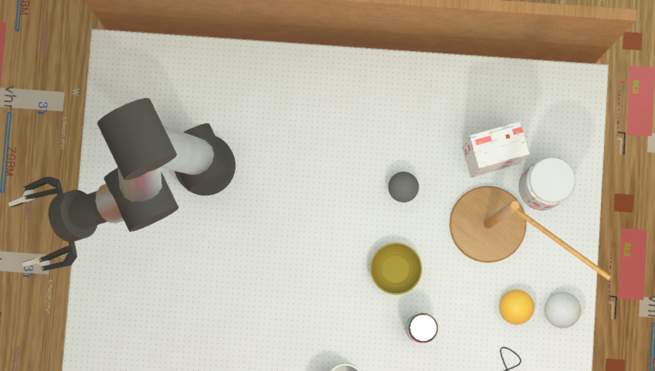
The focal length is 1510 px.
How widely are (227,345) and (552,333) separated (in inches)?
23.79

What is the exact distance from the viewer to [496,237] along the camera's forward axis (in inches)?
110.83

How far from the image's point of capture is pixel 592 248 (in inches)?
111.27

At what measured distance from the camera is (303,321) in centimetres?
281.6

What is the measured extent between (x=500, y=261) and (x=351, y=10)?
21.39 inches

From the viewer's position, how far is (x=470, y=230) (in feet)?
9.241

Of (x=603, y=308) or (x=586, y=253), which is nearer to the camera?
(x=586, y=253)

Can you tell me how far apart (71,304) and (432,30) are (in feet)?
2.796

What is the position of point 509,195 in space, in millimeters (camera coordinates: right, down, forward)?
(339, 19, 2822)

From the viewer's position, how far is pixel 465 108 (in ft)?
9.359

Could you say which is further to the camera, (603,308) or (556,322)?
(603,308)

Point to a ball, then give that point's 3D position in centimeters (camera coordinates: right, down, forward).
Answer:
(403,187), at (14.0, 0.4, 278.2)

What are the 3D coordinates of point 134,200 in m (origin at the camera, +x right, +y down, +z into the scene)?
(-0.300, 0.023, 2.348)

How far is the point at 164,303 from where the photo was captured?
9.254 ft

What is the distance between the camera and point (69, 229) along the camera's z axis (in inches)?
96.50

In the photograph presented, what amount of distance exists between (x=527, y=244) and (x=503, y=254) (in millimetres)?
52

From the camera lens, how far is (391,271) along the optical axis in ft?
9.252

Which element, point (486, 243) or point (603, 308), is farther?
point (603, 308)
